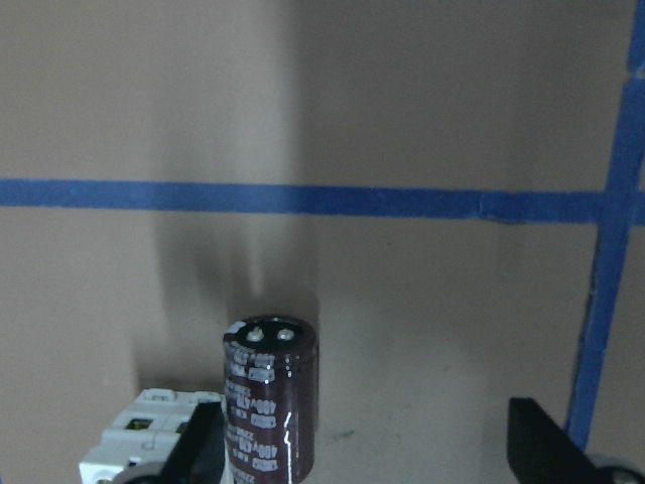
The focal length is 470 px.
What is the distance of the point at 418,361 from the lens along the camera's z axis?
177 millimetres

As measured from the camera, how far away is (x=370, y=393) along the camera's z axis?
0.18m

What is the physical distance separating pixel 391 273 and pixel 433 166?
0.133ft

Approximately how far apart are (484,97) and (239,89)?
0.08 m

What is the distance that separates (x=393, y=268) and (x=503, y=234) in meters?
0.04

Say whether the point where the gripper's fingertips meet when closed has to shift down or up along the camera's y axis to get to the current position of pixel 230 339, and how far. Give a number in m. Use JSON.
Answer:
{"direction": "up", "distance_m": 0.024}

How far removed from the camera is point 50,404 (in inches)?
7.85

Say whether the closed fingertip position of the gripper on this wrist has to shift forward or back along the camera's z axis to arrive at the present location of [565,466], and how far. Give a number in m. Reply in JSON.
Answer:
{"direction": "back", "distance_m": 0.050}

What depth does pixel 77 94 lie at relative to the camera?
0.16m

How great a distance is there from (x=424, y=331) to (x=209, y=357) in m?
0.09

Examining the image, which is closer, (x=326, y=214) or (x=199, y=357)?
(x=326, y=214)

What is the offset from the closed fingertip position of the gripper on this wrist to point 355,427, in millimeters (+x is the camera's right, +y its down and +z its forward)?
(0, 17, 28)

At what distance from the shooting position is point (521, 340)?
0.560ft

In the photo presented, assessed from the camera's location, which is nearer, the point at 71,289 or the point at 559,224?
the point at 559,224

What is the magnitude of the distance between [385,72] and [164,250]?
10.2cm

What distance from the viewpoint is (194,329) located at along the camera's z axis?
183 mm

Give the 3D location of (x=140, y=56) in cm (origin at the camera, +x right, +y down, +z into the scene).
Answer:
(-6.4, -6.3, 15.9)

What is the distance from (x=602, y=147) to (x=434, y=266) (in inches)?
2.62

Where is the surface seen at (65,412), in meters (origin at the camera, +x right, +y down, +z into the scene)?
(-0.113, 0.074, 0.200)

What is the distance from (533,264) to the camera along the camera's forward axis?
163mm

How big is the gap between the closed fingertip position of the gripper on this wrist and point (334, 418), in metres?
0.03

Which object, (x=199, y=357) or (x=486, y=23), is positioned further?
(x=199, y=357)

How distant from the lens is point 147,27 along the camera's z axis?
6.10 inches

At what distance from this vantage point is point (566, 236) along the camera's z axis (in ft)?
0.53

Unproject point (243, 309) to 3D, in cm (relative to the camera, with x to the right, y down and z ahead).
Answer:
(-3.2, 2.6, 17.9)
